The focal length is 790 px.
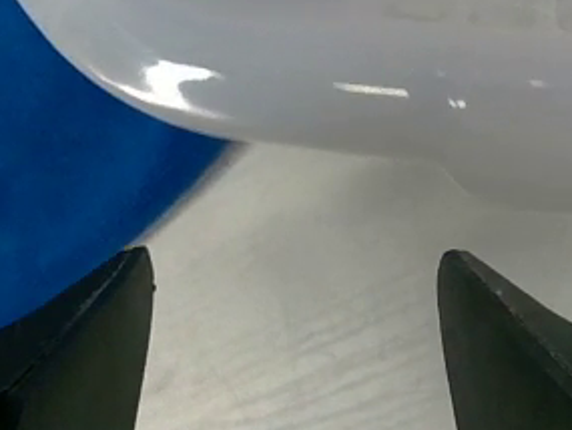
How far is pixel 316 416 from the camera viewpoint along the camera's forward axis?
210mm

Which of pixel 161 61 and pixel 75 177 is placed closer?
pixel 161 61

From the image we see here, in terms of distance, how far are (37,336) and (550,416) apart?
0.209 feet

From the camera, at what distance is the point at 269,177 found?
20.0 cm

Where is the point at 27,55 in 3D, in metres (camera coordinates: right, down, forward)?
(-0.068, -0.042, 0.207)

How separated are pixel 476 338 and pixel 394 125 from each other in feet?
0.158

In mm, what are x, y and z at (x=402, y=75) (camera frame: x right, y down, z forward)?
(13, -15, 87)

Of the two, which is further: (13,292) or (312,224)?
(13,292)

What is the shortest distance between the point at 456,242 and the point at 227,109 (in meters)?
0.110

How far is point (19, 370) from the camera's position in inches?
3.58

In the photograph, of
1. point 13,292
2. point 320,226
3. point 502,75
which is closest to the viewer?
point 502,75

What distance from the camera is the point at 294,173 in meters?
0.198

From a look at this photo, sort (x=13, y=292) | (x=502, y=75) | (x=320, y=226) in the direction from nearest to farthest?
(x=502, y=75) → (x=320, y=226) → (x=13, y=292)

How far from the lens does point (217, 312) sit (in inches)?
8.37

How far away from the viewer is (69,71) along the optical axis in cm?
20.5

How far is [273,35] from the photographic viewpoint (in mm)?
91

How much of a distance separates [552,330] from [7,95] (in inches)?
6.34

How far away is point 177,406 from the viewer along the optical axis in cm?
22.3

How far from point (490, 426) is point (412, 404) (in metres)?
0.090

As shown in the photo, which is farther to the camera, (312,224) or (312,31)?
(312,224)

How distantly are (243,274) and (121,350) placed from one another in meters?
0.082

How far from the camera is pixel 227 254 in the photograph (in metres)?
0.208

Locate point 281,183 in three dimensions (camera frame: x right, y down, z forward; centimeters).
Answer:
(-0.1, -0.8, 19.9)
